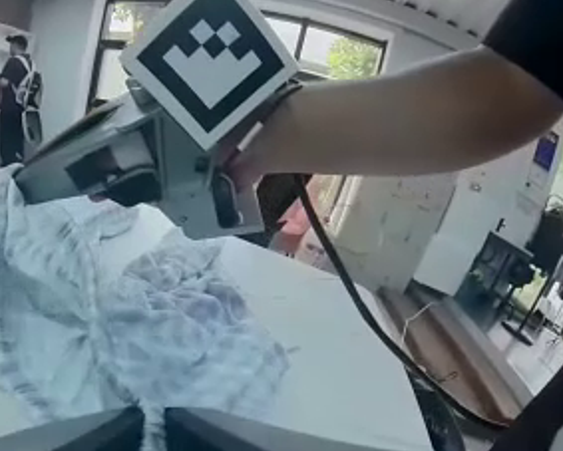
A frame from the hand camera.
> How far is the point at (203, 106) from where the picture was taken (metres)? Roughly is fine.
about 0.14 metres
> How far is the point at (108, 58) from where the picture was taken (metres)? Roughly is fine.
about 3.43 metres
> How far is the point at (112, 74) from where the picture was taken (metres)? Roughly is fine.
about 3.49 metres
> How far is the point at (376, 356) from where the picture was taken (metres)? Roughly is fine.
about 0.41 metres
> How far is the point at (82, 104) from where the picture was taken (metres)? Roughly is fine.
about 3.37 metres
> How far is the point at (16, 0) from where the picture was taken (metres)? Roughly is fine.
about 2.51 metres
